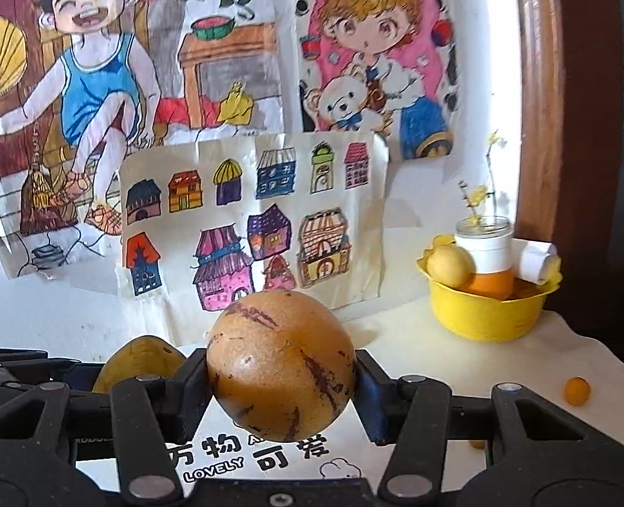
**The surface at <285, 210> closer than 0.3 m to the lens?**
no

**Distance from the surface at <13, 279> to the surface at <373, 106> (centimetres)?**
The direct distance between the surface at <373, 106> and the surface at <13, 279> works out to 50.6 cm.

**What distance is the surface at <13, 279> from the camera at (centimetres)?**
Measured from the camera, the surface at <13, 279> is 43.6 cm away.

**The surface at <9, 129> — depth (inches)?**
From where the picture was taken, the surface at <9, 129> is about 14.8 in away.

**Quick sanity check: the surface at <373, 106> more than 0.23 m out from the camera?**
yes

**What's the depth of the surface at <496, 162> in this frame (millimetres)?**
In camera coordinates, the surface at <496, 162> has a depth of 651 mm.

